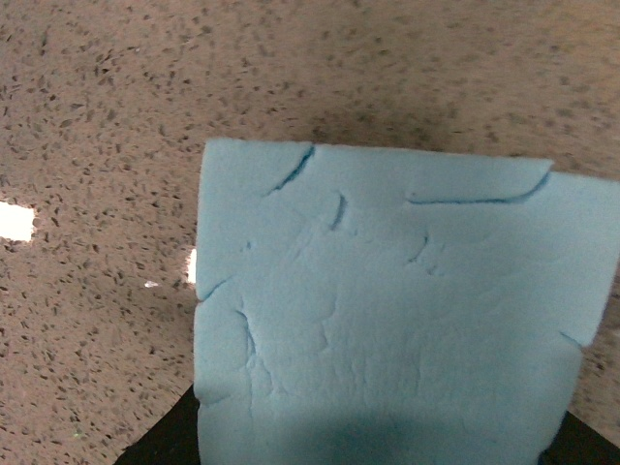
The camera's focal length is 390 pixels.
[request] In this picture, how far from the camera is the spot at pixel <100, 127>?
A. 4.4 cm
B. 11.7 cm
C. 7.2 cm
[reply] B. 11.7 cm
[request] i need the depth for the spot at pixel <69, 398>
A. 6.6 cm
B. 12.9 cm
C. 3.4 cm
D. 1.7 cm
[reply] B. 12.9 cm
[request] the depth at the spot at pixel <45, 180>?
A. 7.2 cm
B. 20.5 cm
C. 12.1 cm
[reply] C. 12.1 cm
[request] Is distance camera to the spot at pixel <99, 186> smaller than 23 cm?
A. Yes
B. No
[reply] A. Yes
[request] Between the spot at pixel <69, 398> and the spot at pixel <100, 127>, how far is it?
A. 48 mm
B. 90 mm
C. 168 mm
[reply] B. 90 mm
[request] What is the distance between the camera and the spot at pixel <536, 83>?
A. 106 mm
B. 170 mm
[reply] A. 106 mm
